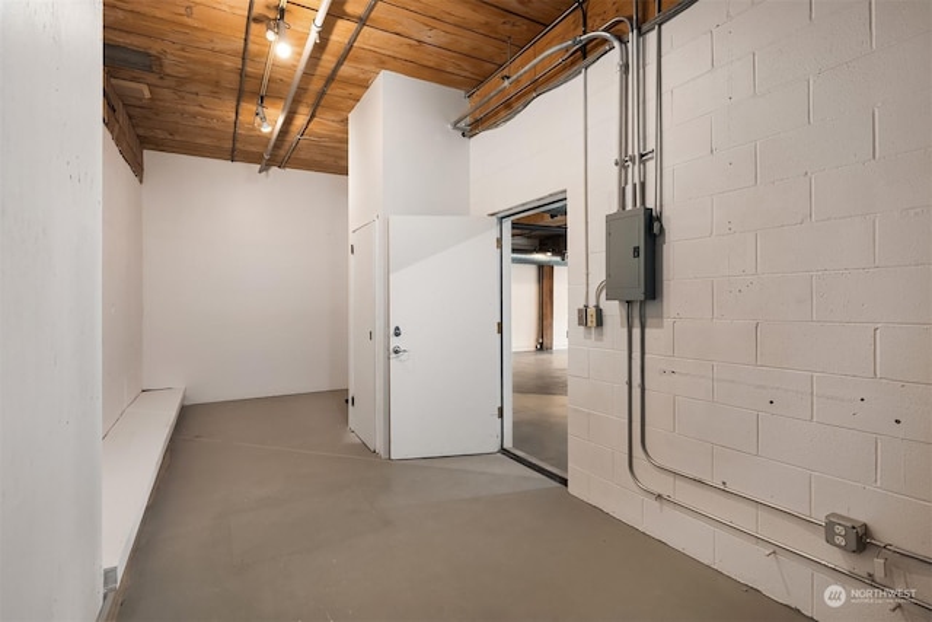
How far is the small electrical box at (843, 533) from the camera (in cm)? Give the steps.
Edges: (824, 526), (868, 541)
Real size ~ 16.6 cm
Size in the image = sqrt((868 - 824)**2 + (541 - 526)**2) = 46 px
Focal length ~ 460 px
Distance = focal length * real size / size in the image = 460 * 16.6 / 46 = 166.0 cm
